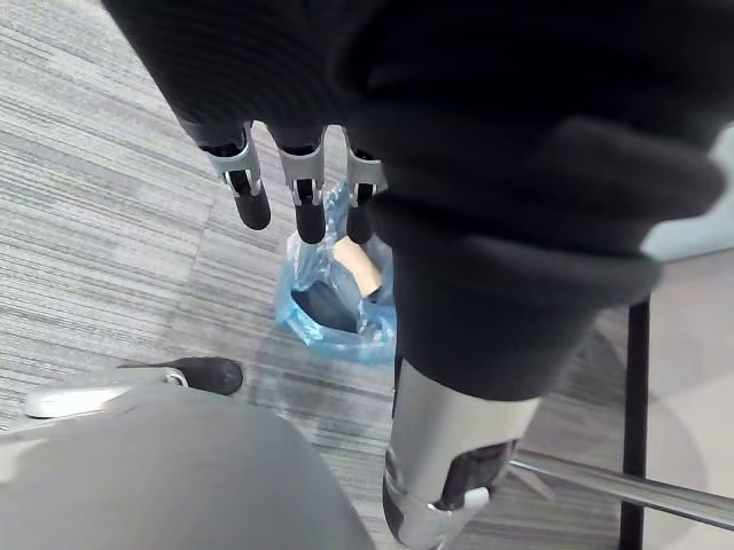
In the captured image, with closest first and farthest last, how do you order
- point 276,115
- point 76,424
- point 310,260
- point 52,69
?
point 276,115 → point 76,424 → point 310,260 → point 52,69

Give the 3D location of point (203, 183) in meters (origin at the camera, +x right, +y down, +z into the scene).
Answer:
(-0.290, -0.171, 0.583)

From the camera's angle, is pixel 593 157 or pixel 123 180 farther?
pixel 123 180

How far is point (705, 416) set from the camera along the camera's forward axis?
761 mm

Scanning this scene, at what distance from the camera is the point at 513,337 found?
6.8cm

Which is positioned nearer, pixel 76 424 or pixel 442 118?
pixel 442 118

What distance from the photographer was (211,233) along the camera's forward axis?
1.891ft

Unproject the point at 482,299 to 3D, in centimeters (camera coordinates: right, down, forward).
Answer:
(1.9, 0.3, 6.3)

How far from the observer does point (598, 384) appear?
2.889 feet

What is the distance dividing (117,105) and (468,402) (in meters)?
0.708

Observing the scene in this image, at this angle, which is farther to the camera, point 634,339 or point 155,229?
point 634,339

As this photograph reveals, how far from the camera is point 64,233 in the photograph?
49.7 centimetres

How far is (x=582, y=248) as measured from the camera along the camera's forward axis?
0.055 metres

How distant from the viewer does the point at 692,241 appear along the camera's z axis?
62.0 centimetres

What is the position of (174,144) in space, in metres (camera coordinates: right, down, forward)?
(-0.333, -0.234, 0.574)

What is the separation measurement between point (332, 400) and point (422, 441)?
550mm

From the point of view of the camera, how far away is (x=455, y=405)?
0.281ft

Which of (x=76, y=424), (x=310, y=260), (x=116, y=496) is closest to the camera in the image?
(x=116, y=496)

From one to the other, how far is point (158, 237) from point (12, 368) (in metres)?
0.251

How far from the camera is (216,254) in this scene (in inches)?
22.63

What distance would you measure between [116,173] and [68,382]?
31.3cm

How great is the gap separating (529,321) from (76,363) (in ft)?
2.034

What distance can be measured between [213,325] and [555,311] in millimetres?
580
